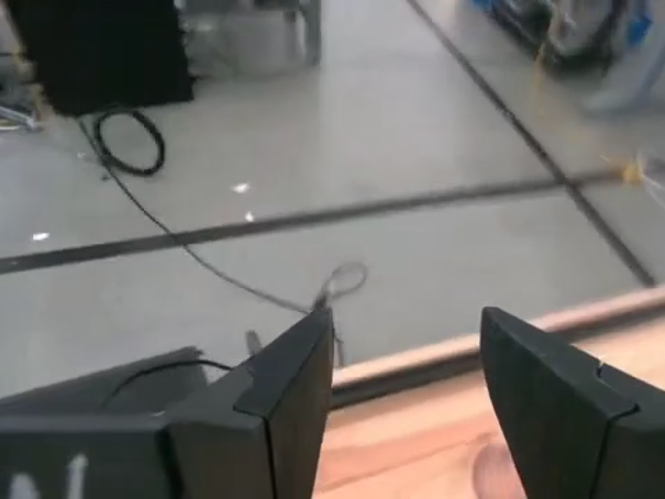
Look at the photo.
How far into the scene is the surface at (36, 275), counting from the camera? [metres] Format: JSON
Answer:
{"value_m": 1.54}
Along the viewing direction, how far away is the surface at (90, 368)? [metres] Format: JSON
Answer:
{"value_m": 1.34}
What depth does the camera see the surface at (43, 313) at? [metres] Format: JSON
Answer:
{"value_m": 1.45}
Of the two, the surface at (169, 262) and the surface at (295, 175), which is closest to the camera? Format: JSON
Answer:
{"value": "surface at (169, 262)"}
Camera-to-surface at (280, 51) range? [metres] Format: JSON
Answer:
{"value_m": 2.67}
How far away from the viewer does the surface at (154, 110) sit? [metres] Format: JSON
Answer:
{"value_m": 2.20}
Find the real distance, not the image one, between the surface at (43, 313) and the surface at (36, 275). [metres] Format: JSON
Answer:
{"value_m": 0.17}
In three-dimensional space, how far apart are the surface at (295, 175) and the surface at (280, 51)? [metres] Format: JSON
Answer:
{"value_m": 1.10}
